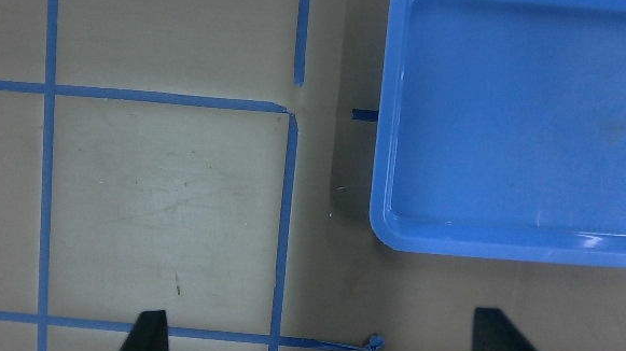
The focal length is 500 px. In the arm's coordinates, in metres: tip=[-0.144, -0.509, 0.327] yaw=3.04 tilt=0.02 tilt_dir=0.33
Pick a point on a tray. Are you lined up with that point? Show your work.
Tray: at (500, 154)
Spot straight below the gripper: (302, 155)
Offset right in the picture ≈ 0.192 m
Offset up in the picture ≈ -0.001 m
Picture right, in the arm's axes = (cos(yaw), sin(yaw)) = (cos(3.04), sin(3.04)) = (-0.995, 0.101)
Picture up, in the arm's axes = (-sin(yaw), cos(yaw)) = (-0.101, -0.995)
Move = offset right × picture right + offset up × picture up = 0.192 × (-0.995, 0.101) + (-0.001) × (-0.101, -0.995) = (-0.191, 0.020) m
Goal = tip + move = (-0.144, -0.509) + (-0.191, 0.020) = (-0.335, -0.489) m
Length of the move = √((-0.191)² + 0.020²) = 0.192 m
Lined up (within 0.02 m)? 0.192 ≥ 0.02, so no
